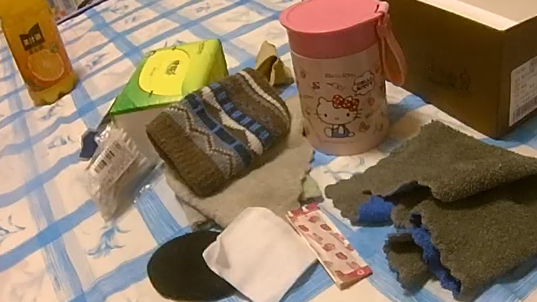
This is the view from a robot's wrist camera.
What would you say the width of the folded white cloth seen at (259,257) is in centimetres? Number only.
7.5
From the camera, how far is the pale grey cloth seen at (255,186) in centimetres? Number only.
45.1
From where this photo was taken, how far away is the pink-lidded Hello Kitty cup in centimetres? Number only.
43.6
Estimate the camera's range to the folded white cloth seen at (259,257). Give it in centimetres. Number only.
39.6
